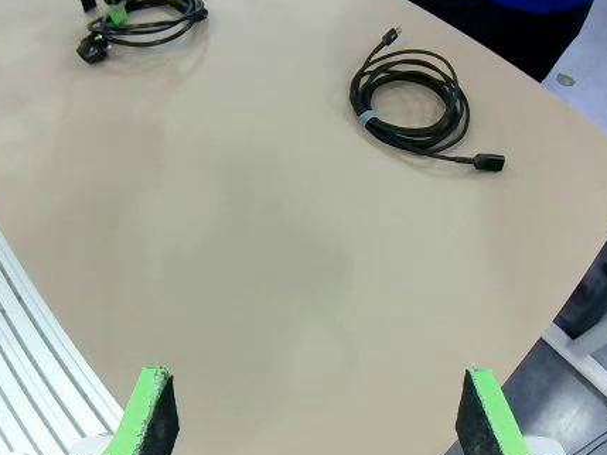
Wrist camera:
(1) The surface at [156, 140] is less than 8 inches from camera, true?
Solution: Nope
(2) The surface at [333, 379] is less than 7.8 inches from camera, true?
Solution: Nope
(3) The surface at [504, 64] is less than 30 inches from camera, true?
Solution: Yep
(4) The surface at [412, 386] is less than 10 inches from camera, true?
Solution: Nope
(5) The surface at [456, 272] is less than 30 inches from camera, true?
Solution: Yep
